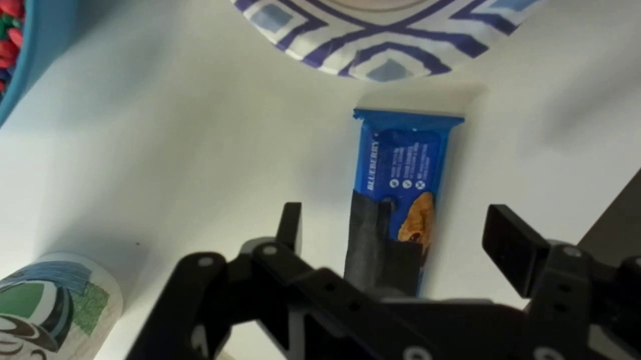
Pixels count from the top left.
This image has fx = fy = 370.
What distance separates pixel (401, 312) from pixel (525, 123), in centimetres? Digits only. 13.1
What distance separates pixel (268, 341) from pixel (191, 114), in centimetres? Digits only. 14.9
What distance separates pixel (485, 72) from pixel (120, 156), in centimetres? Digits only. 18.5
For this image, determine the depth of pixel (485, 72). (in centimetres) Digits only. 16.8
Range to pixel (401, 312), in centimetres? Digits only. 9.0
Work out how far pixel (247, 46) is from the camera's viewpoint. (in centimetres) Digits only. 16.8
